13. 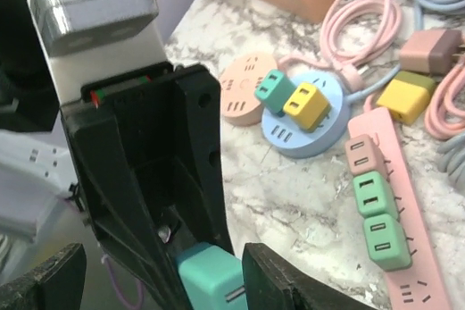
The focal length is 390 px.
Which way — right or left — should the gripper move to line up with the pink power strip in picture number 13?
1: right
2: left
1: right
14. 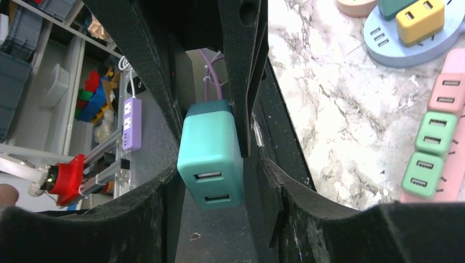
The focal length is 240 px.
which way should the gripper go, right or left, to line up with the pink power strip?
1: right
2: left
1: right
